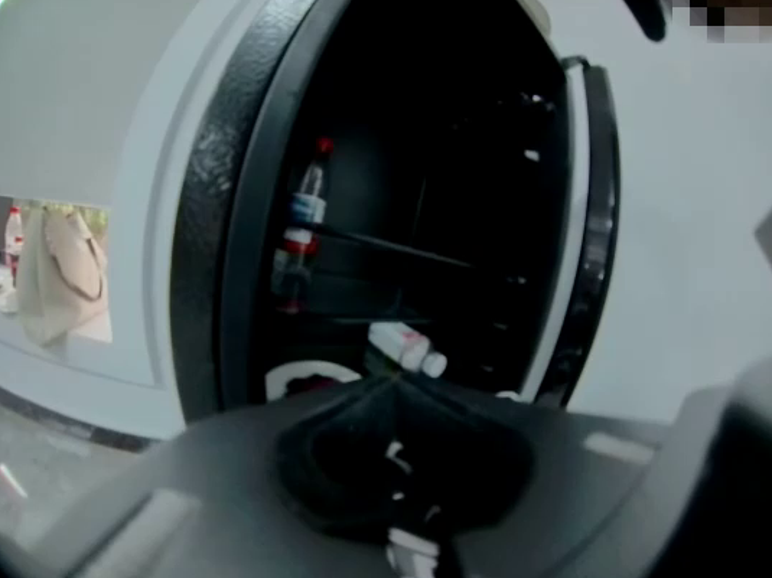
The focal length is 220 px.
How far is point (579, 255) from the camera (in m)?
0.236
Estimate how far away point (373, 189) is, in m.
0.422
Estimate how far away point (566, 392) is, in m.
0.226
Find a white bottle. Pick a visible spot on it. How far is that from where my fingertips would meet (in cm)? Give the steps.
Where the fingertips would meet: at (408, 368), depth ≈ 11.0 cm
White bottle: at (398, 340), depth ≈ 39.2 cm
Ahead = object depth - fingertip depth = 39.2 - 11.0 = 28.2 cm
Right of the fingertips ≈ 0.2 cm
Down from the fingertips ≈ 8.2 cm
Total distance = √(ahead² + right² + down²) = √(28.2² + 0.2² + 8.2²) = 29.4 cm
